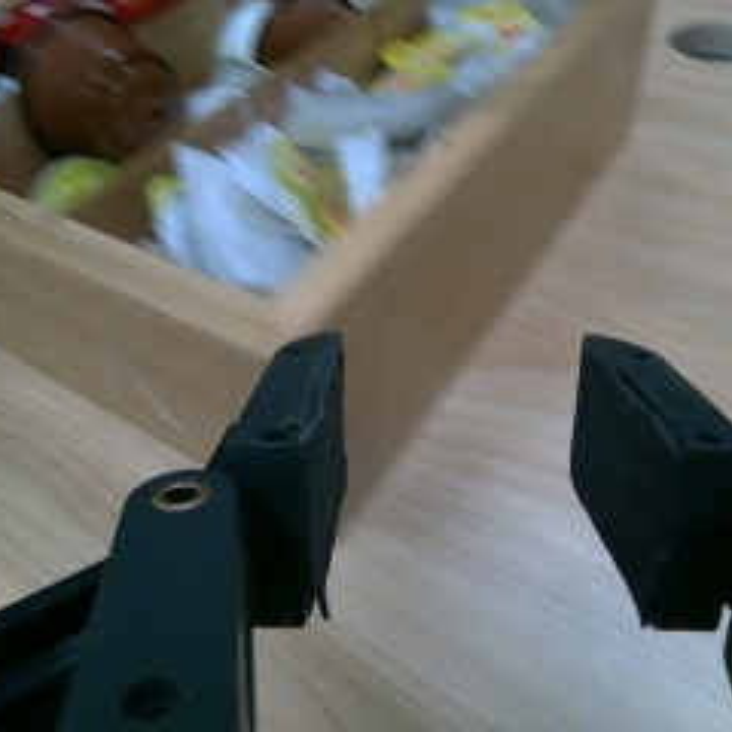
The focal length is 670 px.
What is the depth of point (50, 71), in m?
0.207
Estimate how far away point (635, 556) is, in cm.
8.2
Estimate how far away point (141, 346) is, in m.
0.158
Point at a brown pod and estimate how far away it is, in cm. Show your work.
Pixel: (102, 86)
Endpoints: (39, 143), (138, 44)
Span in the image = √((138 − 39)² + (143 − 44)²) = 140 px
Actual span ≈ 4.6 cm
Distance from the camera = focal length × actual span ÷ span in the image = 670 × 4.6 ÷ 140 = 22.0 cm
